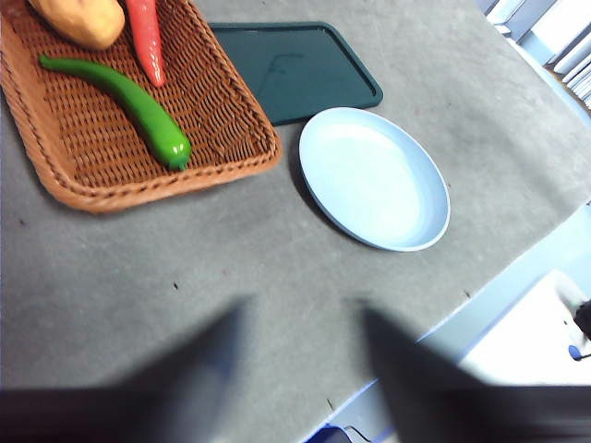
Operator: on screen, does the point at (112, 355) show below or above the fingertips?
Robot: below
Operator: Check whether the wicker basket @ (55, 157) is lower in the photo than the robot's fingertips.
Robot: no
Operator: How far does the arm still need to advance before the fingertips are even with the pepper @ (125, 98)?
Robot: 0.274m
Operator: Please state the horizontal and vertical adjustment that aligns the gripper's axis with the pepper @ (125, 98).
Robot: left by 0.157m, up by 0.044m
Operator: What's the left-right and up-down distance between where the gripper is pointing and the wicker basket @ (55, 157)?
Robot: left by 0.173m, up by 0.011m
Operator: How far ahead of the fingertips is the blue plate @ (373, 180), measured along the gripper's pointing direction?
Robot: 0.373m
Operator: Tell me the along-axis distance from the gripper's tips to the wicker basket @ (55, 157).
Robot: 0.178m
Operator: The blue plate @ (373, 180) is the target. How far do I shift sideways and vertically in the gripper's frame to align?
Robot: right by 0.085m, down by 0.057m
